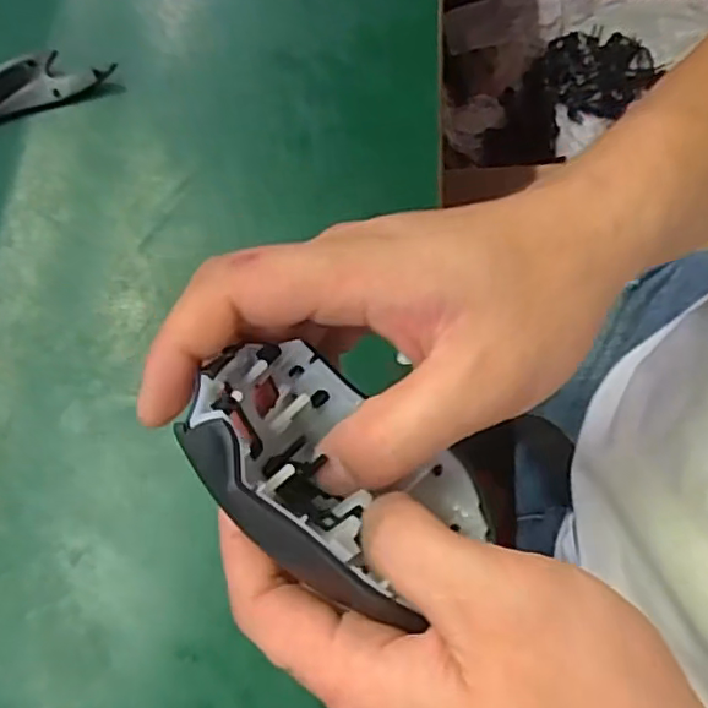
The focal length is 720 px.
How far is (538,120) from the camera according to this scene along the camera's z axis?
93.0 centimetres

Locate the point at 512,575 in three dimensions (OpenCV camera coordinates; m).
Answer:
(0.041, 0.058, 0.189)

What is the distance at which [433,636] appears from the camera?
0.19 m

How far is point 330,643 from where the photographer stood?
201 millimetres

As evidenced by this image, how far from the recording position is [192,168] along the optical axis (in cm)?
41.4

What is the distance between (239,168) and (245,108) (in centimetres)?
4.2

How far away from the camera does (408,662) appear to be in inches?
7.55

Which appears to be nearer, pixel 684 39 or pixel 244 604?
pixel 244 604

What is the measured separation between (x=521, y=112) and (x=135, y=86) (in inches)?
24.57

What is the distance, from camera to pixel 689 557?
0.982 ft

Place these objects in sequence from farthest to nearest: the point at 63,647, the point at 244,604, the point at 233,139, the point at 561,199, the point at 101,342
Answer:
the point at 233,139 → the point at 101,342 → the point at 63,647 → the point at 561,199 → the point at 244,604

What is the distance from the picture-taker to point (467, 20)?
934mm

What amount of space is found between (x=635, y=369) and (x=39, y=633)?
320mm

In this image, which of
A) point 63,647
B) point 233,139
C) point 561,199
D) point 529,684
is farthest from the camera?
point 233,139

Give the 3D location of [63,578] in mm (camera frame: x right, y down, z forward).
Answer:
(-137, 106, 332)

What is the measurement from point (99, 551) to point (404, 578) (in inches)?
7.74

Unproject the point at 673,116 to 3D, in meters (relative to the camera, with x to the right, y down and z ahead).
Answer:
(0.115, -0.085, 0.266)

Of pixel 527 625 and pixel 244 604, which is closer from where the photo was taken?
pixel 527 625

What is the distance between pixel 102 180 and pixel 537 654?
34.8 centimetres

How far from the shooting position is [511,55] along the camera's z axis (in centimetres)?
94.3

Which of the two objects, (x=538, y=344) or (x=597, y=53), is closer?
(x=538, y=344)

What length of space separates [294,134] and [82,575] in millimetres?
268

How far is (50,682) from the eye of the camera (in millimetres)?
315
